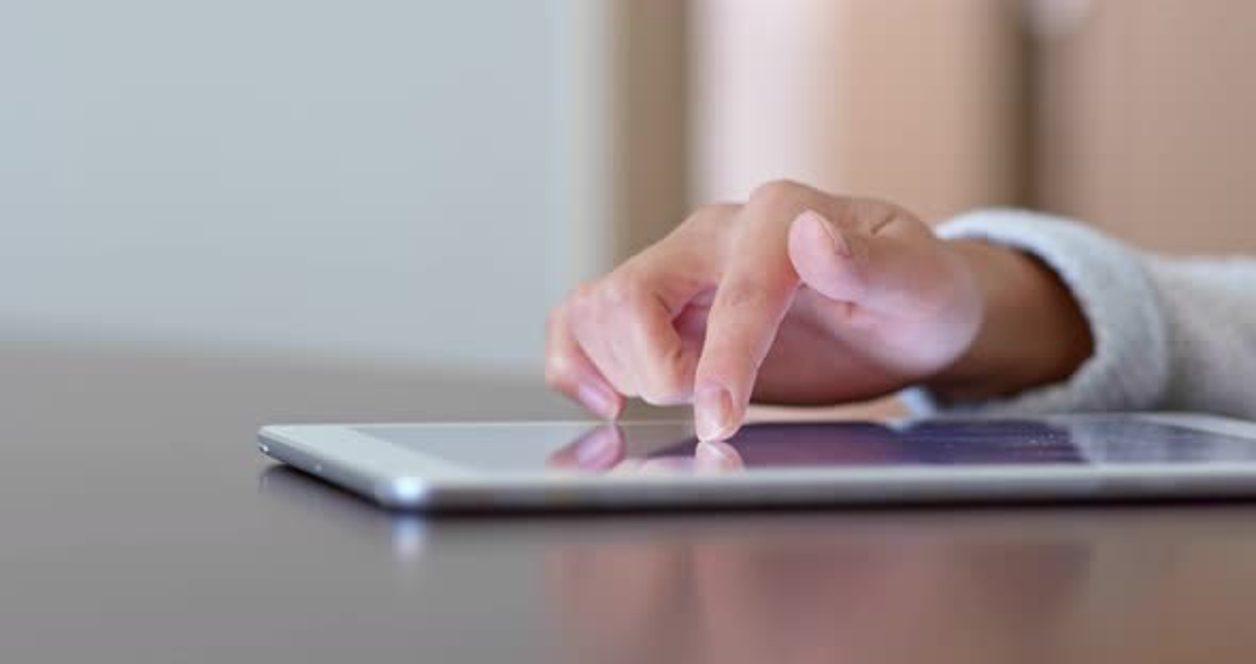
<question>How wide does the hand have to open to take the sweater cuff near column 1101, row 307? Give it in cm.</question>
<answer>7.2</answer>
